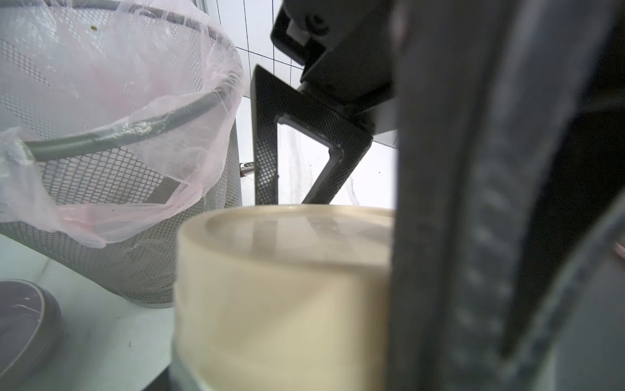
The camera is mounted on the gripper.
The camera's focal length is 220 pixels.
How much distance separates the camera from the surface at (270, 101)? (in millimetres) approx. 97 mm
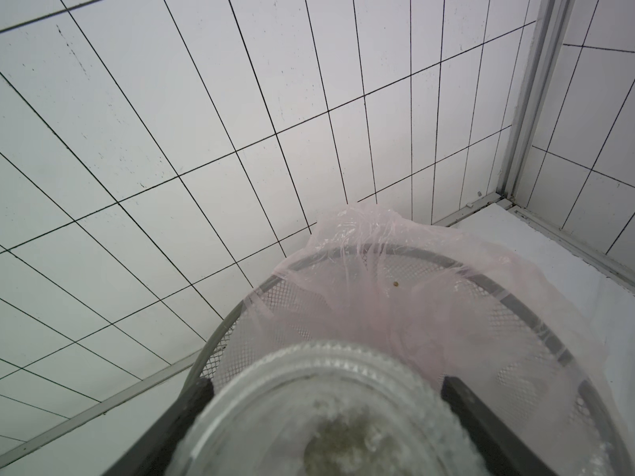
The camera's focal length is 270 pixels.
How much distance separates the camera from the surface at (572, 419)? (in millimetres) approx. 124 mm
